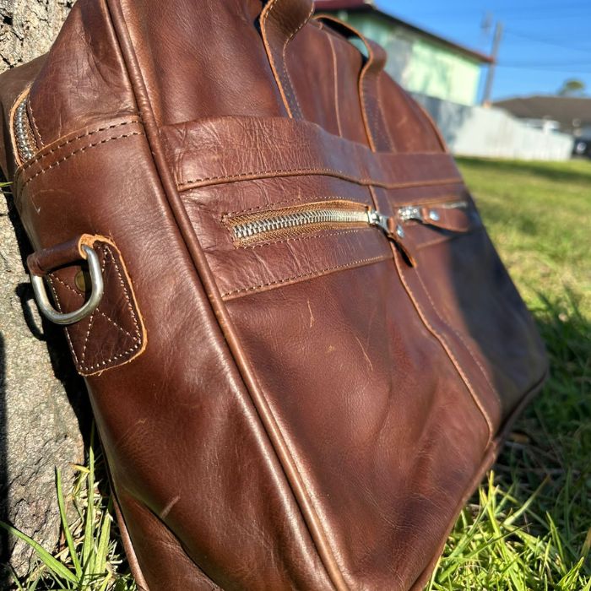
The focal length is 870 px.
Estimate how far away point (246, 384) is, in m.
0.423
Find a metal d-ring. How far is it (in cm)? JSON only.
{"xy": [87, 305], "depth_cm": 42.8}
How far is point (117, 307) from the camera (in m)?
0.429
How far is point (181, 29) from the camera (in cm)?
45.1
